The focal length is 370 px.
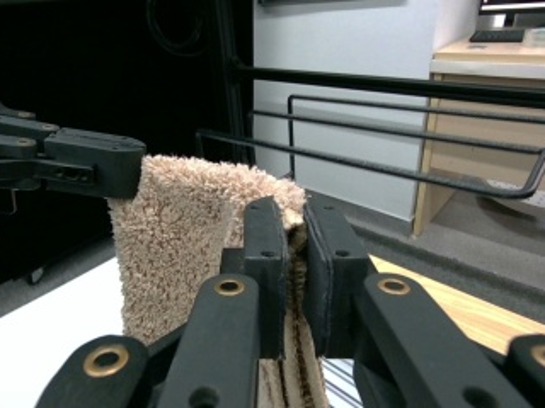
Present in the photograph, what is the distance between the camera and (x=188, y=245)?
0.161 meters

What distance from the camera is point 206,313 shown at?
0.061 m

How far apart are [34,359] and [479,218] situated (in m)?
1.742

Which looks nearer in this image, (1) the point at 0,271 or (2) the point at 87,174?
(2) the point at 87,174

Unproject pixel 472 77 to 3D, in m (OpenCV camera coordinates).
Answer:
(0.628, -0.399, 1.185)

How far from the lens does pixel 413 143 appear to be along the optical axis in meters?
1.416

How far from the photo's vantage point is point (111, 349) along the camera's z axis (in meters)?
0.055

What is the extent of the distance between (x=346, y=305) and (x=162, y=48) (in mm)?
1547

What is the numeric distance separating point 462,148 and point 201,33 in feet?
3.561

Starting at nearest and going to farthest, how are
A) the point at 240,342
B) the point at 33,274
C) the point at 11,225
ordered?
1. the point at 240,342
2. the point at 11,225
3. the point at 33,274

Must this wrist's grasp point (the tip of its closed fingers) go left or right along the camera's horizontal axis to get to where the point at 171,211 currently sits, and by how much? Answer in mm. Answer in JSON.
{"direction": "left", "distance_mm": 49}

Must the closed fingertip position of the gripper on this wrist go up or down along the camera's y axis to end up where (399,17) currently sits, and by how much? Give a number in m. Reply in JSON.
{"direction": "up", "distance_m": 0.626}

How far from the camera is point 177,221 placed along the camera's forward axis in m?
0.162

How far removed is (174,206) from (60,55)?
4.213 feet

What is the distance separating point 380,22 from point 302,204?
1.380 meters

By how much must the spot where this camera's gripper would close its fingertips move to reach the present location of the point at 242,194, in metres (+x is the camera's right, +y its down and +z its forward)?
(-0.014, -0.010, 0.018)

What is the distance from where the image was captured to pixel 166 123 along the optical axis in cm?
154.5

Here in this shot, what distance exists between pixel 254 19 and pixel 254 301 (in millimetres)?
1752

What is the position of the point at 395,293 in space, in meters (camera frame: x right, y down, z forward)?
(0.022, 0.016, 0.068)

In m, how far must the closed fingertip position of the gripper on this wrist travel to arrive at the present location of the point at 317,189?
1.721

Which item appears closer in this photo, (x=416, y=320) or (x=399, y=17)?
(x=416, y=320)

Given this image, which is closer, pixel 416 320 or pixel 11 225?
pixel 416 320

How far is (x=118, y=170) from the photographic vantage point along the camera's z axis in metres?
0.159

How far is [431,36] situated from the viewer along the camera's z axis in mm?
1205

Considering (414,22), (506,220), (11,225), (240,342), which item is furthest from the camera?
(506,220)

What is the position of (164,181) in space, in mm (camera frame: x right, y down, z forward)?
(-48, -10, 161)

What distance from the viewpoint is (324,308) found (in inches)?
3.12
